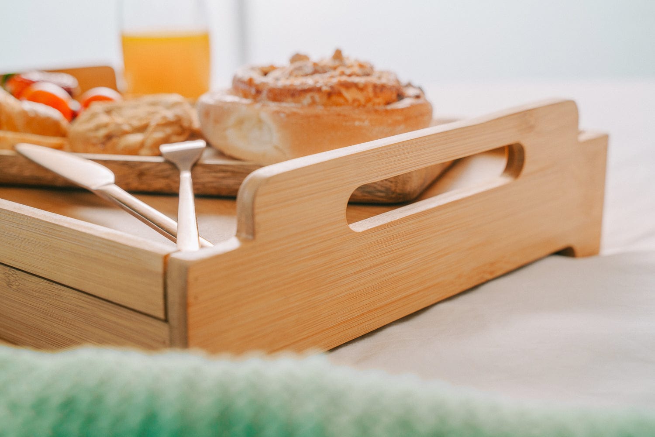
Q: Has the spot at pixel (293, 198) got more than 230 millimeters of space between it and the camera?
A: Yes
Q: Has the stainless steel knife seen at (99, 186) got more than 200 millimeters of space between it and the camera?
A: Yes
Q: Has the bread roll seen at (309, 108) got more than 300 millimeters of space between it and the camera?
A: Yes
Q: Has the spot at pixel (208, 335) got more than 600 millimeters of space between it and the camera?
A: No
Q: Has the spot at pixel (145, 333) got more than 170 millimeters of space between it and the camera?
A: Yes
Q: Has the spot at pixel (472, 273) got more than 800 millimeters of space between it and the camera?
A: No
